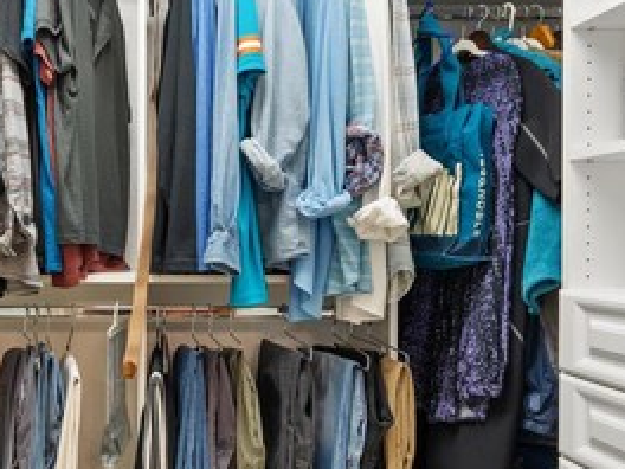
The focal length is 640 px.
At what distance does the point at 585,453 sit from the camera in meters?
1.35

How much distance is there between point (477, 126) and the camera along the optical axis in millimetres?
1674

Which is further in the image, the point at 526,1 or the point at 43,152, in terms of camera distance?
the point at 526,1

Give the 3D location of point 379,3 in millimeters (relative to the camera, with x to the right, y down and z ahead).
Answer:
(140, -549, 1613)

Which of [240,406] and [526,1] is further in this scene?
[526,1]

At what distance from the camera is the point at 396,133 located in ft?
5.35

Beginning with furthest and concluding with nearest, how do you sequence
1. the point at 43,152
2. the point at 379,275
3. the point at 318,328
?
the point at 318,328
the point at 379,275
the point at 43,152

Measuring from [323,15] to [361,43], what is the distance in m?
0.11

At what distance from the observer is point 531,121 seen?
1.69 metres

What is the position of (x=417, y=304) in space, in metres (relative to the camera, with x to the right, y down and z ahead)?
(0.26, 0.19, 1.84)

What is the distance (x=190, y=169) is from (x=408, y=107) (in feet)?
1.80

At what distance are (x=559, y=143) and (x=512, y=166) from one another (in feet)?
0.35

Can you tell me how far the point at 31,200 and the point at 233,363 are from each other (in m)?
0.68

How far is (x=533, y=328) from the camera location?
1716 millimetres

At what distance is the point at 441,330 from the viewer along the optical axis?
179cm

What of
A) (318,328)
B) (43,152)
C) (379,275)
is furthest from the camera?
(318,328)

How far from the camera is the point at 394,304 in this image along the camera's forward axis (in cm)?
175

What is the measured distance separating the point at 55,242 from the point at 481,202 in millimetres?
1000

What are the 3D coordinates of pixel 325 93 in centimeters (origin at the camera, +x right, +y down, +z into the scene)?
(1, -33, 154)

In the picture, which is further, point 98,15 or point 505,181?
point 505,181

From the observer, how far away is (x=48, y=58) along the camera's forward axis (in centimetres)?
131

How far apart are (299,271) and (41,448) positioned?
749 mm

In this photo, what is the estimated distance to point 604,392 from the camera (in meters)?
1.31
